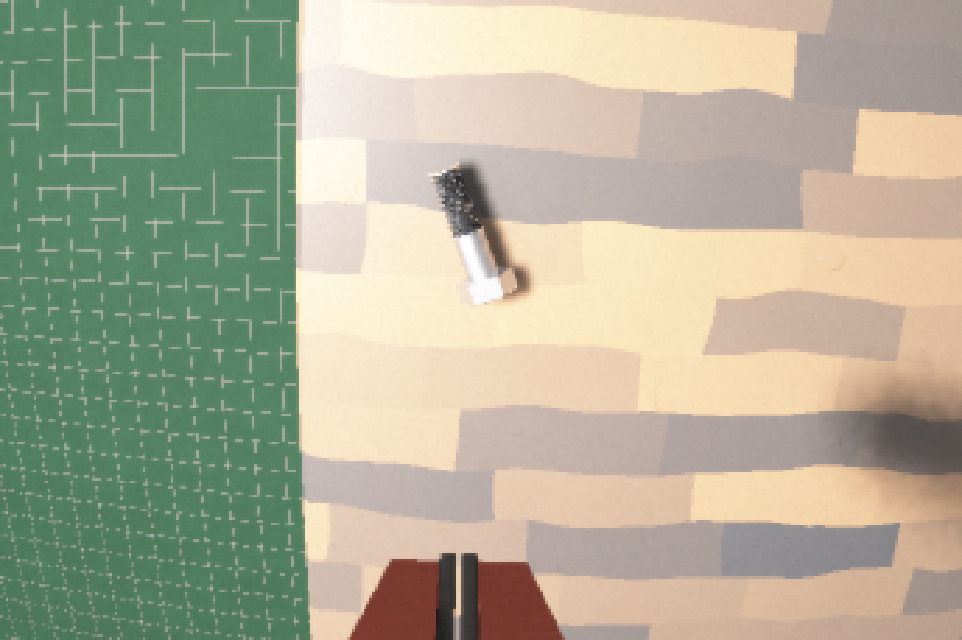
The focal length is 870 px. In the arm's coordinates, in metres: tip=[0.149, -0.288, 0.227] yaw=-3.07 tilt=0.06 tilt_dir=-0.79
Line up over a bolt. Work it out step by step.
Bolt: at (471, 241)
Spot straight below the gripper: (484, 302)
Offset right in the picture ≈ -0.004 m
Offset up in the picture ≈ 0.017 m
Picture right, in the arm's axes = (cos(yaw), sin(yaw)) = (cos(-3.07), sin(-3.07)) = (-0.997, -0.072)
Picture up, in the arm's axes = (-sin(yaw), cos(yaw)) = (0.072, -0.997)
Move = offset right × picture right + offset up × picture up = -0.004 × (-0.997, -0.072) + 0.017 × (0.072, -0.997) = (0.005, -0.017) m
Goal = tip + move = (0.149, -0.288) + (0.005, -0.017) = (0.154, -0.305) m
Length of the move = √(0.005² + (-0.017)²) = 0.018 m
Already lined up (within 0.02 m)? 0.018 < 0.02, so yes
